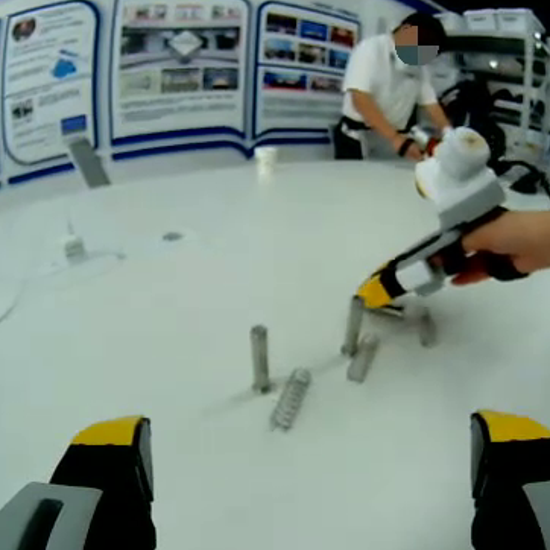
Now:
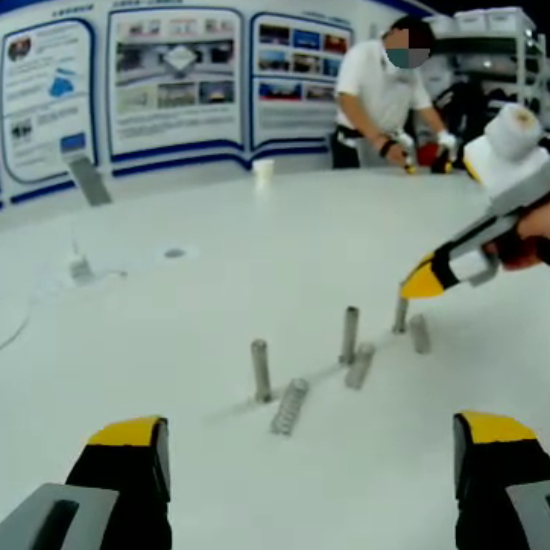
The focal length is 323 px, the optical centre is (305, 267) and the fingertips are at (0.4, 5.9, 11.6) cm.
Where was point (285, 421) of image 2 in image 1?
[286, 415]
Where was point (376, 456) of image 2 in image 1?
[380, 453]
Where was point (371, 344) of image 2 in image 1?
[375, 335]
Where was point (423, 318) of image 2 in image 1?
[428, 310]
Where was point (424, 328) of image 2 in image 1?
[430, 321]
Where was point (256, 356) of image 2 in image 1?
[255, 343]
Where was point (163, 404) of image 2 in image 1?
[156, 397]
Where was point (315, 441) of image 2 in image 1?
[316, 435]
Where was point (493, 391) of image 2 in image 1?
[500, 388]
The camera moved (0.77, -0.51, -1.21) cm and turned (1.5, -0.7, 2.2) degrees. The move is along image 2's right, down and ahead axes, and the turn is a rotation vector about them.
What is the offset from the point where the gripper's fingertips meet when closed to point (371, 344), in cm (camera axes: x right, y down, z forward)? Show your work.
Match in image 1: (375, 335)
Lens distortion: small
Corrected for the turn = (375, 335) rotated by (-1.5, 0.7, -2.2) degrees = (382, 341)
Parallax in x = 382 - 371 = 11 px
Pixels from centre = 382 - 305 = 77 px
Depth = (focal length · move right - pixels from centre · move ahead) / parallax = (323 · 0.77 - 77 · (-1.21)) / 11 = (248.71 - (-93.17)) / 11 = 341.88 / 11 = 31.1 cm
Right of the camera ≈ 6.6 cm
Down from the camera ≈ 7.6 cm
Offset = (right, down, depth) - fingertips = (6.6, 7.6, 31.1) - (0.4, 5.9, 11.6) = (6.2, 1.7, 19.5) cm
Would closing now pinch that exact spot? no
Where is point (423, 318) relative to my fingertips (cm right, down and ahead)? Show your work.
Match in image 1: (428, 310)
Lens distortion: small
Corrected for the turn = (428, 310) rotated by (-1.5, 0.7, -2.2) degrees = (435, 314)
Parallax in x = 435 - 423 = 12 px
Pixels from centre = 435 - 305 = 130 px
Depth = (focal length · move right - pixels from centre · move ahead) / parallax = (323 · 0.77 - 130 · (-1.21)) / 12 = (248.71 - (-157.3)) / 12 = 406.01 / 12 = 33.8 cm
Right of the camera ≈ 13.1 cm
Down from the camera ≈ 5.6 cm
Offset = (right, down, depth) - fingertips = (13.1, 5.6, 33.8) - (0.4, 5.9, 11.6) = (12.7, -0.3, 22.2) cm
Would closing now pinch that exact spot? no
